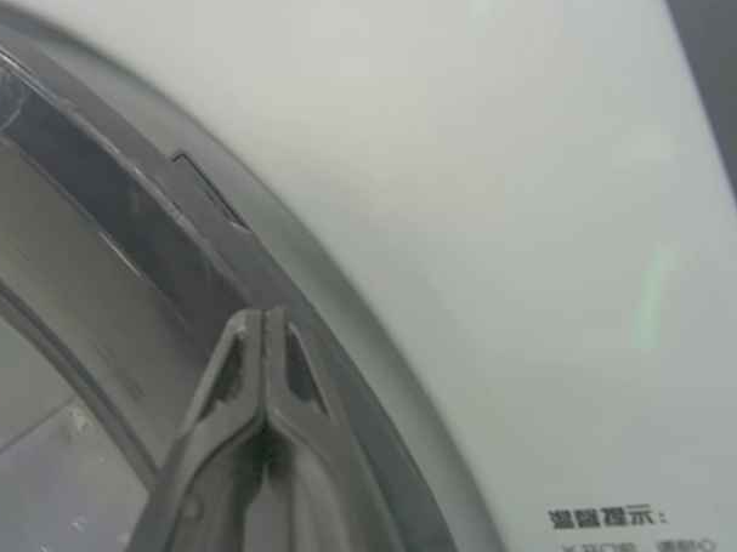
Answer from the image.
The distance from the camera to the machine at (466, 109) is 4.6 in.
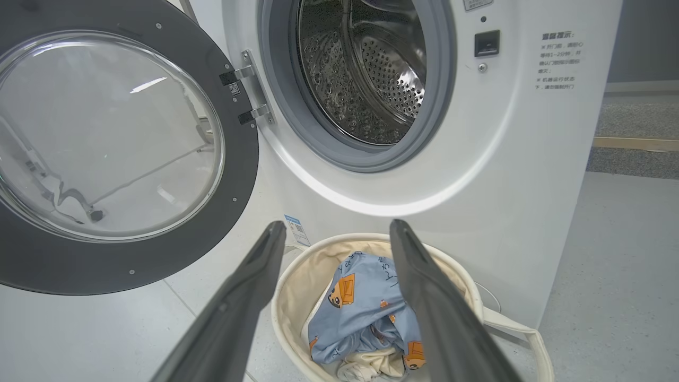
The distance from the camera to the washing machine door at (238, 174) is 20.2 in.
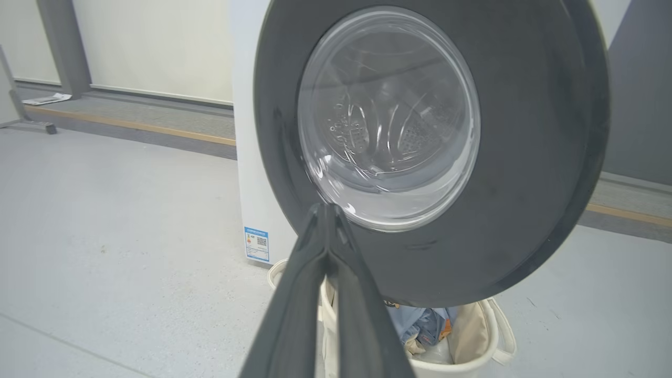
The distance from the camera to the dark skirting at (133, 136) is 54.7 in.
